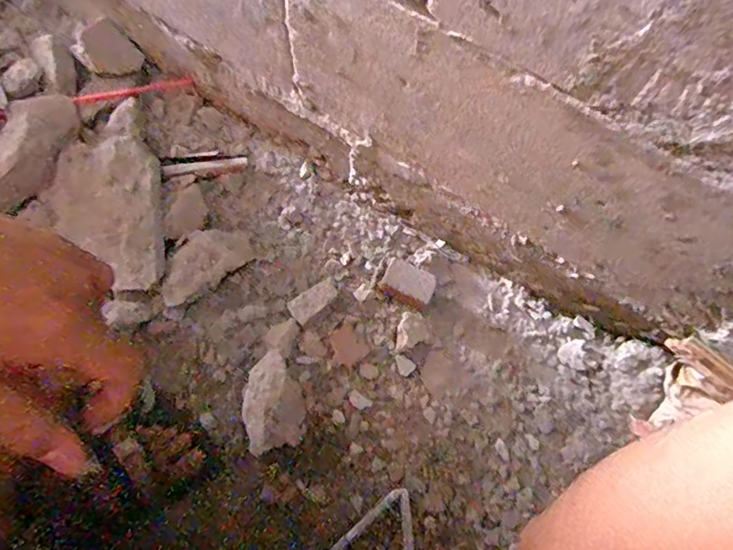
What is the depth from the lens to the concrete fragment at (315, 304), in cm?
66.3
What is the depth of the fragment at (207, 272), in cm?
63.8
